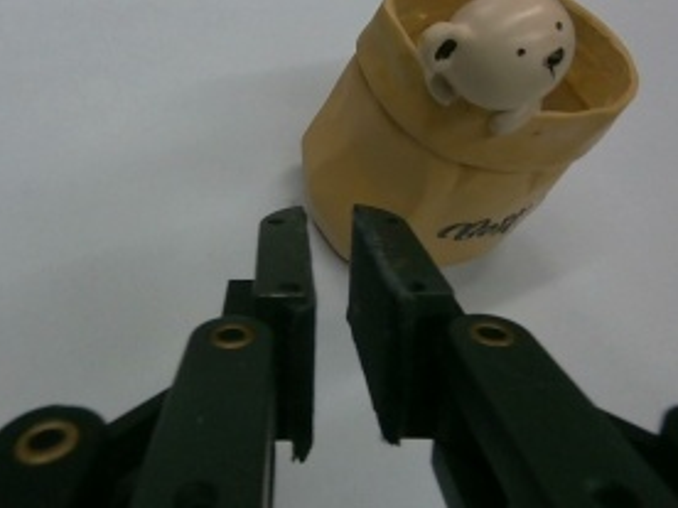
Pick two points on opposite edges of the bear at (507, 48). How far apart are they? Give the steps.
True size ~ 2.7 cm
Opposite edges: (473, 1), (543, 99)
Size in pixels = sqrt((543 - 473)**2 + (99 - 1)**2) = 120 px
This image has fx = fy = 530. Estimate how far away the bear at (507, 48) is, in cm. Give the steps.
Distance from the camera = focal length * true size / size in pixels = 530 * 2.7 / 120 = 11.9 cm
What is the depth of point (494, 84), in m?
0.11
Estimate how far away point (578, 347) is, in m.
0.18
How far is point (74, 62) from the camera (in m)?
0.22
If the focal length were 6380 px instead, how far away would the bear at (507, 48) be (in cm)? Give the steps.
Distance from the camera = focal length * true size / size in pixels = 6380 * 2.7 / 120 = 143.6 cm
